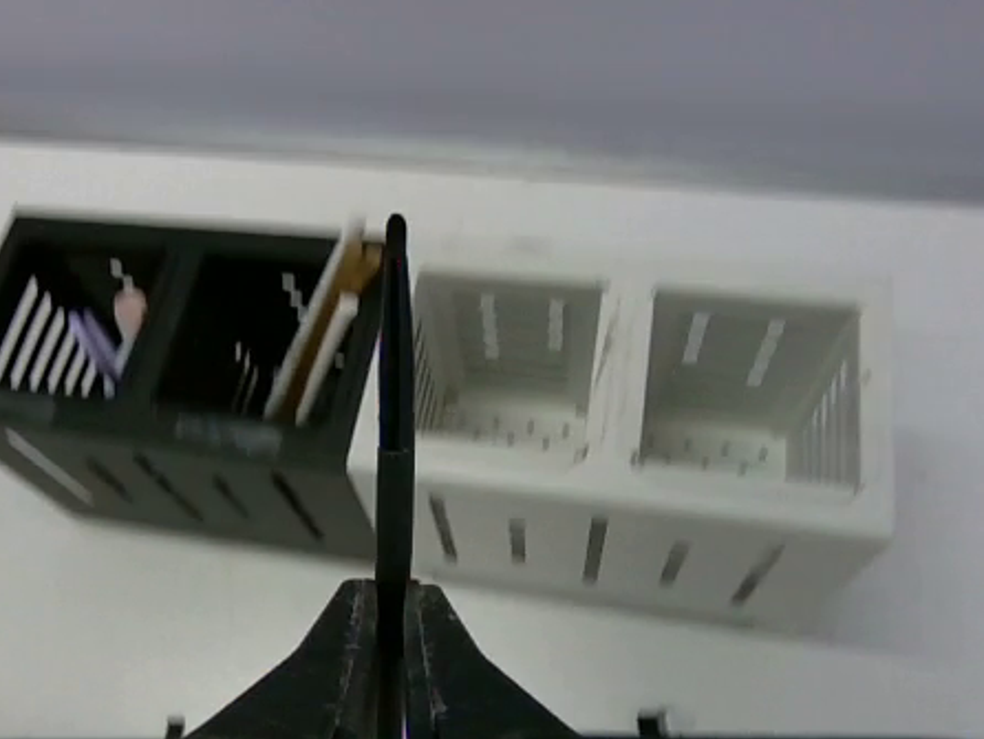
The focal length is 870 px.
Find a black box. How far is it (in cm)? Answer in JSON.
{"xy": [168, 444], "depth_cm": 34.0}
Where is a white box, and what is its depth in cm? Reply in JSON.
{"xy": [718, 371], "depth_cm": 37.2}
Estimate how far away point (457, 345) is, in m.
0.40
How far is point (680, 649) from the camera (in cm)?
40.0
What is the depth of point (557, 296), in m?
0.35
